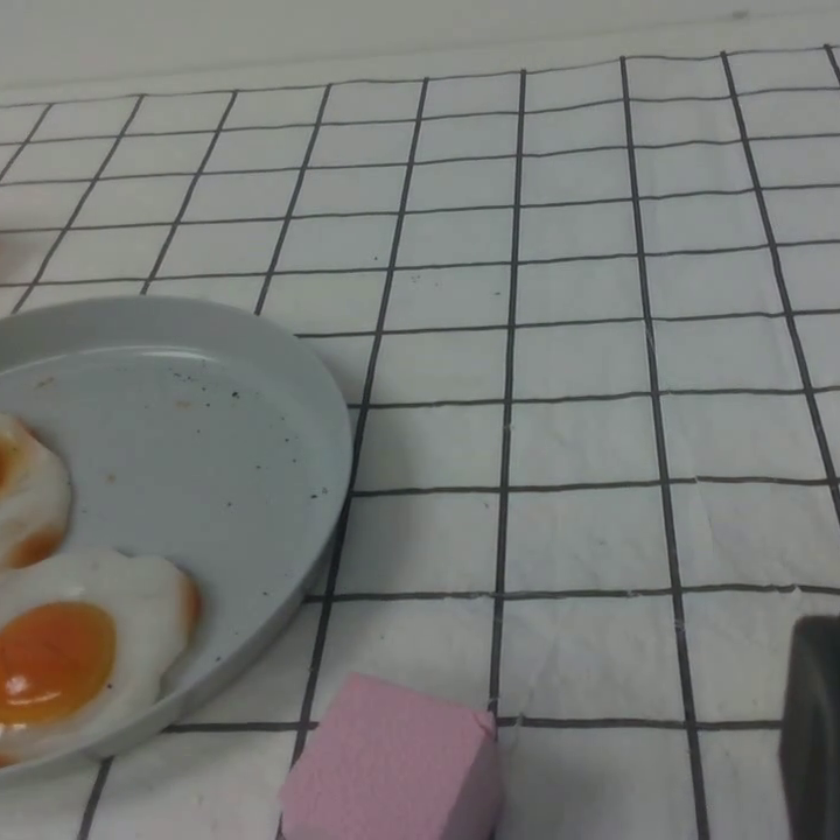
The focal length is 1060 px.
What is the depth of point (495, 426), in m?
0.34
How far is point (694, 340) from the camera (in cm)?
35.7
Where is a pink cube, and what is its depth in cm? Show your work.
Position in the image: (394, 771)
Opposite edges: (299, 757), (501, 757)
Span in pixels = 501 − 299 = 202 px
Actual span ≈ 4.3 cm
Depth = focal length × actual span ÷ span in pixels = 1060 × 4.3 ÷ 202 = 22.6 cm
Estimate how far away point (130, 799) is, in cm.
25.4
